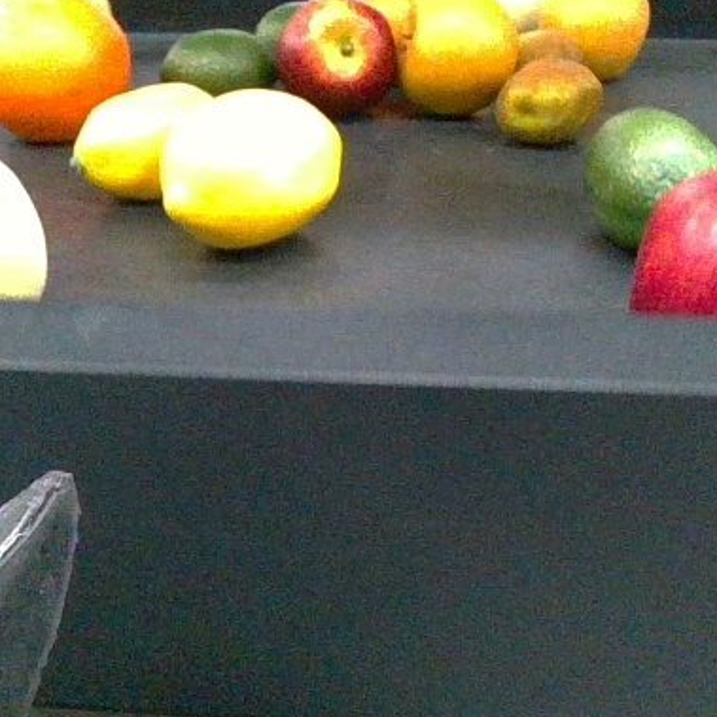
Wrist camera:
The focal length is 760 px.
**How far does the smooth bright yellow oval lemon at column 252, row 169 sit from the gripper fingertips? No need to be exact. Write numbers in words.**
Two hundred thirty-two millimetres

